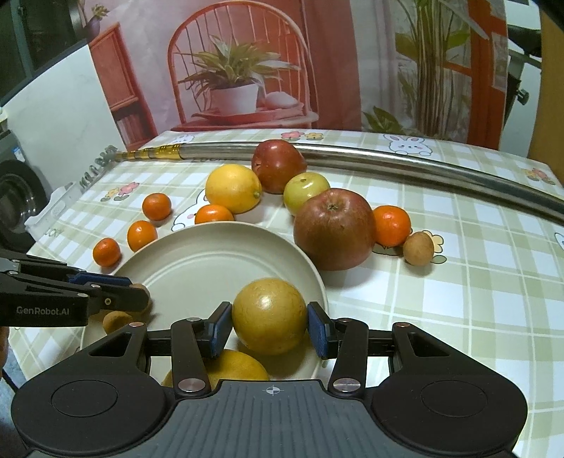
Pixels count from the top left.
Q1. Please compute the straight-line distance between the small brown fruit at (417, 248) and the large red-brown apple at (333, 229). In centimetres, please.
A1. 7.3

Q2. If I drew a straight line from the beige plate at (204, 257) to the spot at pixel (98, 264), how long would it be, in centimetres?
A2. 13.8

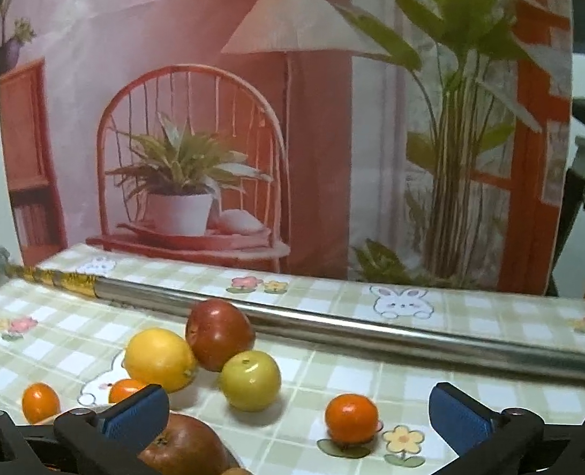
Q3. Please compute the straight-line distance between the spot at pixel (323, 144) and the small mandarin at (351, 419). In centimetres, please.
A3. 51.1

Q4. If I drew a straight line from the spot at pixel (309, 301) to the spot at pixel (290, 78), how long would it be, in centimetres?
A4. 38.8

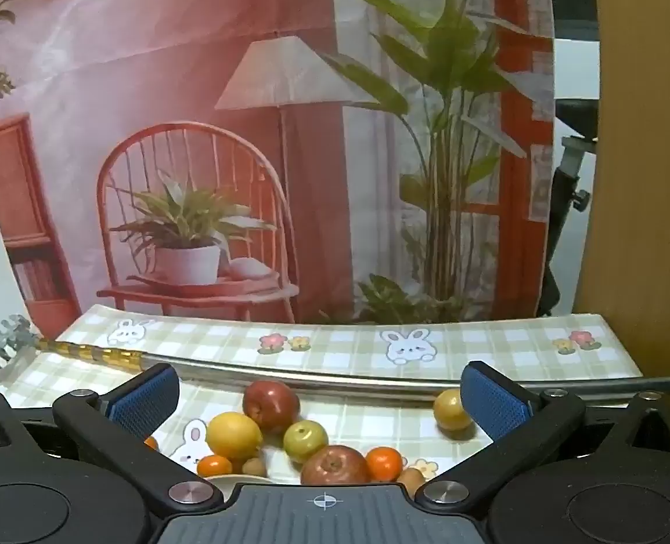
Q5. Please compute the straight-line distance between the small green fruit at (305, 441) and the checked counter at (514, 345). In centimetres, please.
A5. 33.9

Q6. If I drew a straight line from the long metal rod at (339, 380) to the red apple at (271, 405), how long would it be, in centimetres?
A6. 9.8

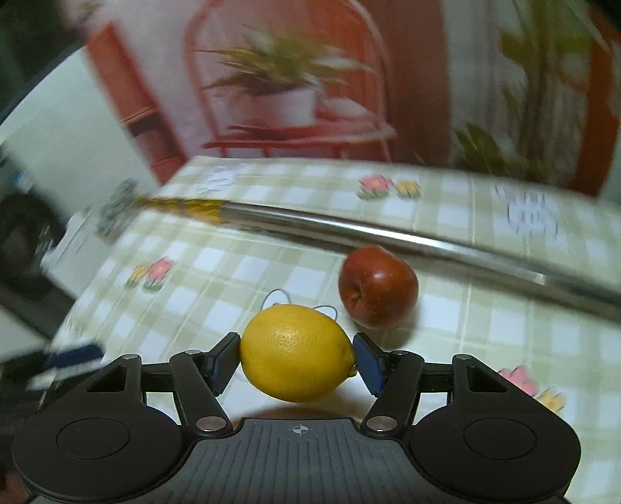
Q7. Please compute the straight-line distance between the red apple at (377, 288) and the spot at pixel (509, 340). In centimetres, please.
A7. 13.0

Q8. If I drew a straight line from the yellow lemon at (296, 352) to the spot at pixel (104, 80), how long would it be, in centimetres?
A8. 86.4

